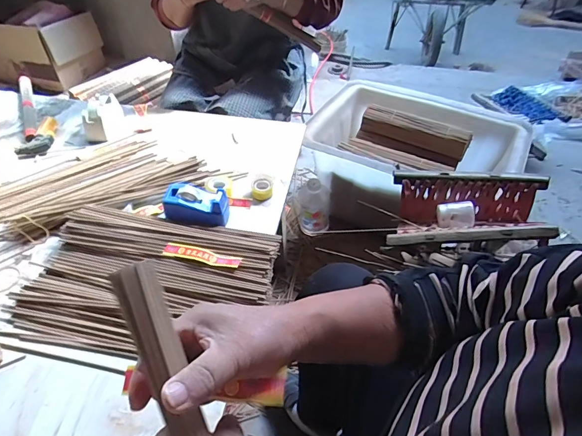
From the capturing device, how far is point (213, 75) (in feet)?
3.49

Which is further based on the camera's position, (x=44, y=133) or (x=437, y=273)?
(x=44, y=133)

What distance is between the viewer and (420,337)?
33.1cm

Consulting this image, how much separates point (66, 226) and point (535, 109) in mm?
1594

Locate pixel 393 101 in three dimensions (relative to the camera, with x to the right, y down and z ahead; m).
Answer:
(0.324, -0.370, 1.226)

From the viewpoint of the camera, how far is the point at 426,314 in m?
0.33

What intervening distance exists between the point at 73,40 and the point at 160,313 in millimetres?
2022

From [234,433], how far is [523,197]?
77.8 centimetres

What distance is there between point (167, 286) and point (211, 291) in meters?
0.06

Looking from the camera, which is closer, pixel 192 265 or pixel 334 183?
pixel 192 265

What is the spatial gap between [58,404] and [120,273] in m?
0.30

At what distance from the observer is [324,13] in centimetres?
95.2

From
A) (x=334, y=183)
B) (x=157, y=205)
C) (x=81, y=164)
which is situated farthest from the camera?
(x=334, y=183)

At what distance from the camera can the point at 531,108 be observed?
1461mm

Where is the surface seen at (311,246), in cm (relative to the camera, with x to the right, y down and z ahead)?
(6.0, 8.6, 114.1)

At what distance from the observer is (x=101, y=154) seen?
0.78 meters

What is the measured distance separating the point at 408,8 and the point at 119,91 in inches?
79.89

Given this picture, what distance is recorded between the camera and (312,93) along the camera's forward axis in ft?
6.10

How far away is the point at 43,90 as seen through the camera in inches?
72.26

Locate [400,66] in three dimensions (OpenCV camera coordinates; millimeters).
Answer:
(586, -810, 2074)

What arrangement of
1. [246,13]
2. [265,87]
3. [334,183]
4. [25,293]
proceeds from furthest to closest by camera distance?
[334,183]
[265,87]
[246,13]
[25,293]

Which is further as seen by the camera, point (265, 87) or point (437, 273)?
point (265, 87)

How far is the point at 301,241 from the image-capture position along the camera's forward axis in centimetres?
115.9
